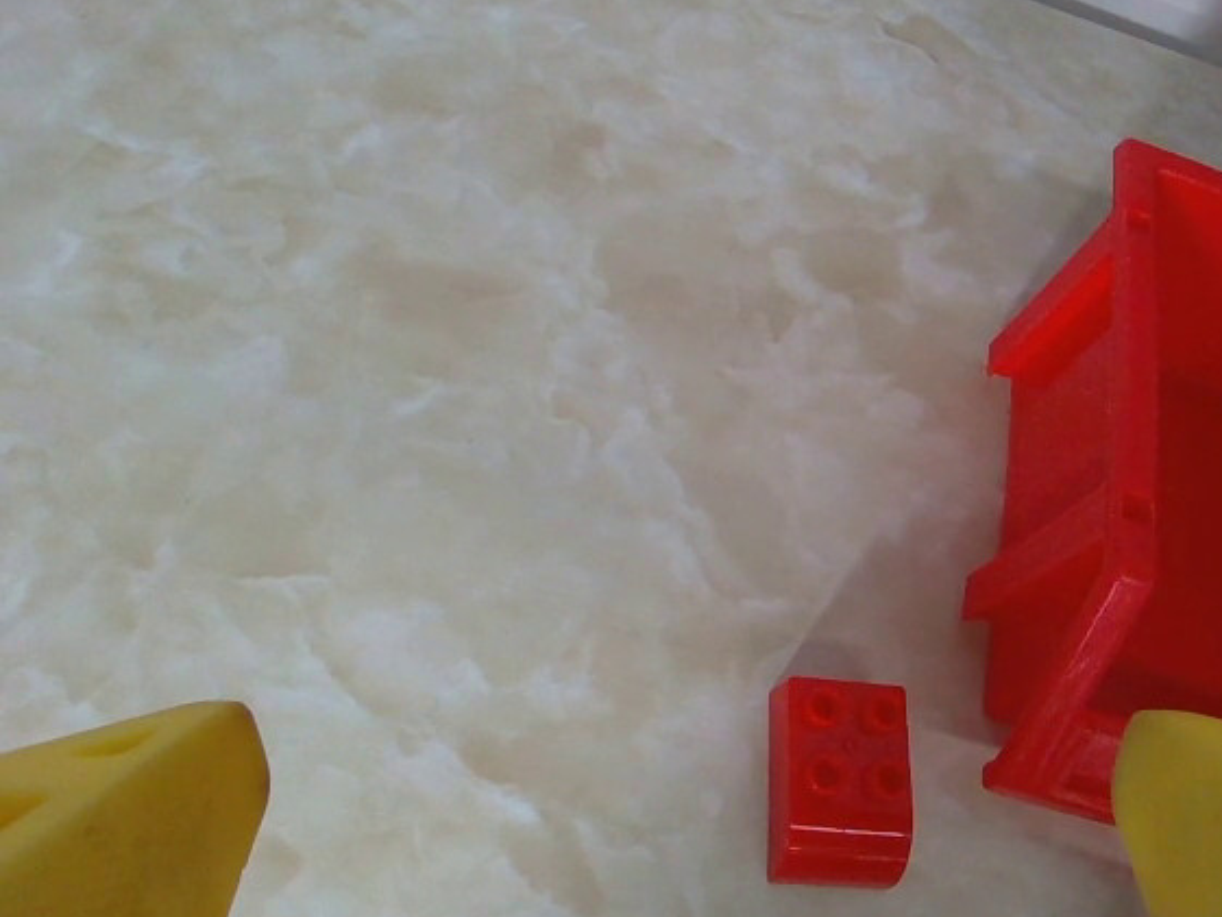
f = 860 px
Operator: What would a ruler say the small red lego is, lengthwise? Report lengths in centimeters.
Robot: Around 4.8 cm
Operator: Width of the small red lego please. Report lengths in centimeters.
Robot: Around 3.4 cm
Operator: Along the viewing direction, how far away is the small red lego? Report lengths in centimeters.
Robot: Around 20.5 cm
